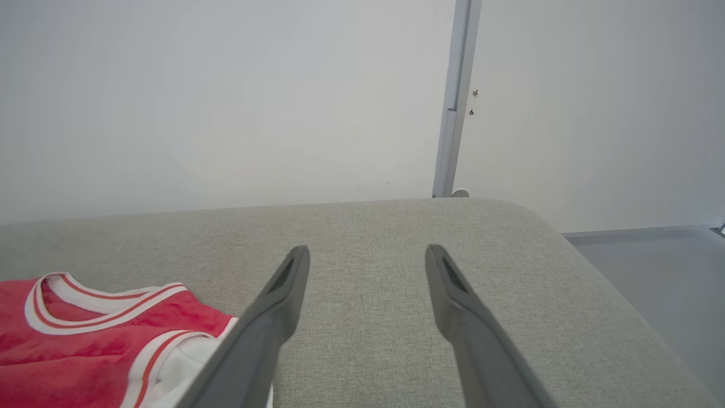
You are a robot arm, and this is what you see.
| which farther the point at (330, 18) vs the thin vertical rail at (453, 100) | thin vertical rail at (453, 100) |
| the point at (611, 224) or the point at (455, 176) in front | point at (455, 176) |
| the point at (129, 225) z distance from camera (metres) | 0.395 |
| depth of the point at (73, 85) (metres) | 0.451 |
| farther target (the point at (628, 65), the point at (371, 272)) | point at (628, 65) |
